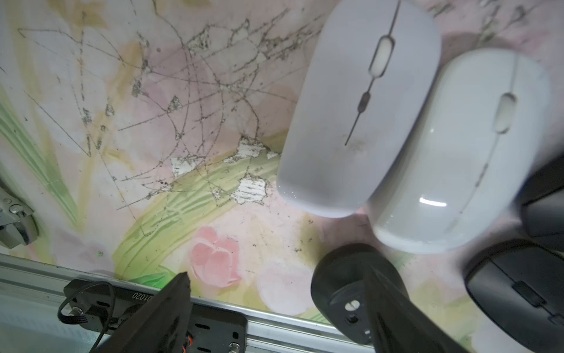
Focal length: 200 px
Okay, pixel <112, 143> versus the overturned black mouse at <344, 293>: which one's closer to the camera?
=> overturned black mouse at <344, 293>
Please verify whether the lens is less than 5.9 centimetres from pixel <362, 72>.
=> no
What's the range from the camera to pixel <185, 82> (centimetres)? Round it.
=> 12
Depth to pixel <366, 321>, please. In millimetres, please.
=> 141
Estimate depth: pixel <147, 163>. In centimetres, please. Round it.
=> 15
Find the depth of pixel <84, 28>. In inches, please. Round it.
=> 5
